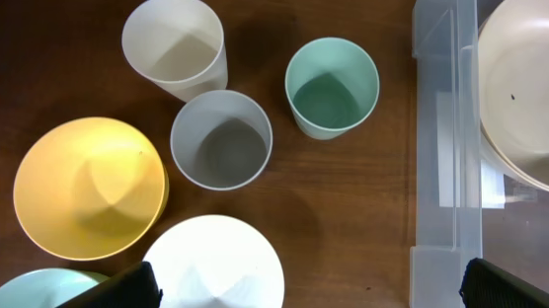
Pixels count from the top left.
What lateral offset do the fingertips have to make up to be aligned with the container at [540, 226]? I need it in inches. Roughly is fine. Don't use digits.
right: ten inches
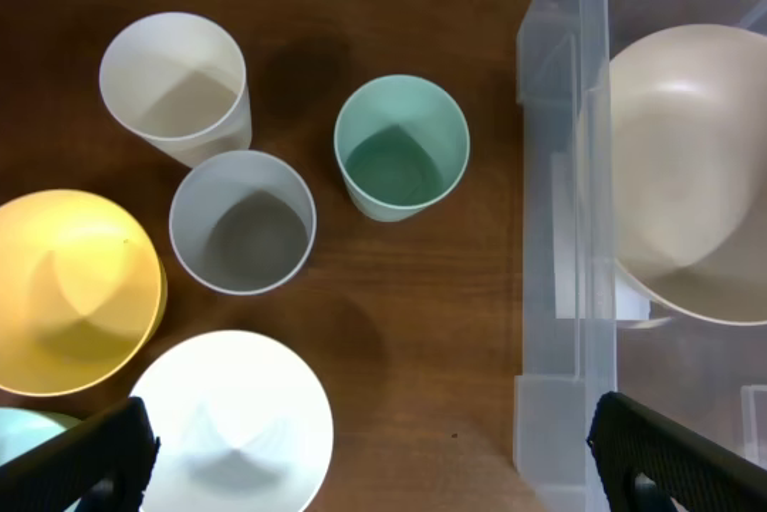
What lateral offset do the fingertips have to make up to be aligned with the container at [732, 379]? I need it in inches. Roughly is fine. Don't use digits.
right: ten inches
